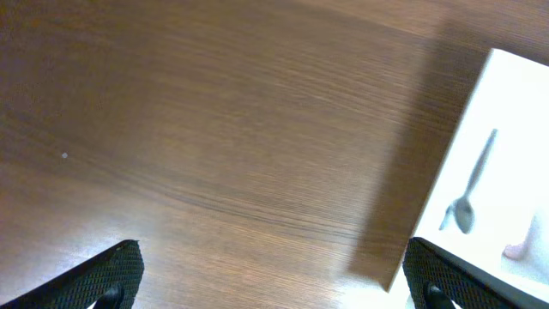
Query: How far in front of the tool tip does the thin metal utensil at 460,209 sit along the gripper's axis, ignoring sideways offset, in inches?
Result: Around 8.2 inches.
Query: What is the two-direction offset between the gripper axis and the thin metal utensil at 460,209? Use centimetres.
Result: Right by 23.0 centimetres, down by 13.8 centimetres.
